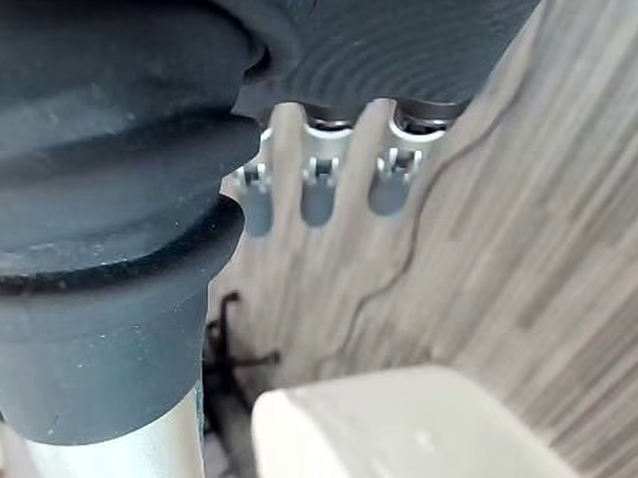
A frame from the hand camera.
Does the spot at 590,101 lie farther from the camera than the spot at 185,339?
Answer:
Yes.
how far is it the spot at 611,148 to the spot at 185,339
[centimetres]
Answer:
63.4
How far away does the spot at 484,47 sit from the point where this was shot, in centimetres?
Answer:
9.4
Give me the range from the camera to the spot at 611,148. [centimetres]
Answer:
56.2
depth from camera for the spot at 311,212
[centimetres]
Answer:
19.9
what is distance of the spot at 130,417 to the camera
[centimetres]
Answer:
7.6
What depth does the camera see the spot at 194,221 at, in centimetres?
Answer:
7.0
